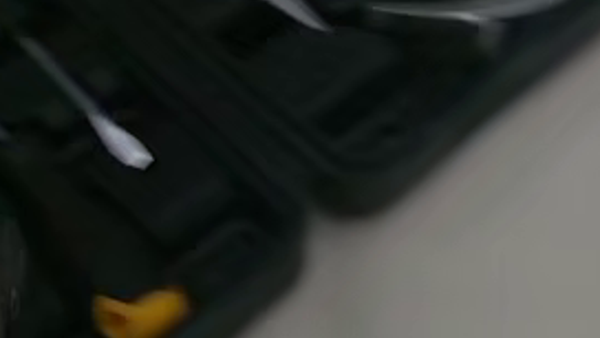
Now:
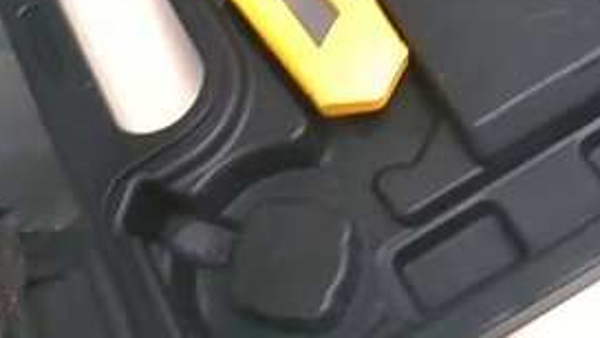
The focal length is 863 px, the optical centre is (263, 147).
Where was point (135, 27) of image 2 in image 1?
out of view
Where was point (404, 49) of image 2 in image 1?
out of view
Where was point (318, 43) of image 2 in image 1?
out of view
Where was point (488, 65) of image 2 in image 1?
out of view
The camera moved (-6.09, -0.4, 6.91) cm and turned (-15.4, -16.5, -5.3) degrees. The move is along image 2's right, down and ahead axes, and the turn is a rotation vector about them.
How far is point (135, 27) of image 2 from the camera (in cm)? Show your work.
Same point in image 1: out of view, so can't triangulate
Depth ≈ 23.1 cm
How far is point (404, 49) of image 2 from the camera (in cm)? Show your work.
Same point in image 1: out of view, so can't triangulate
Depth ≈ 19.3 cm
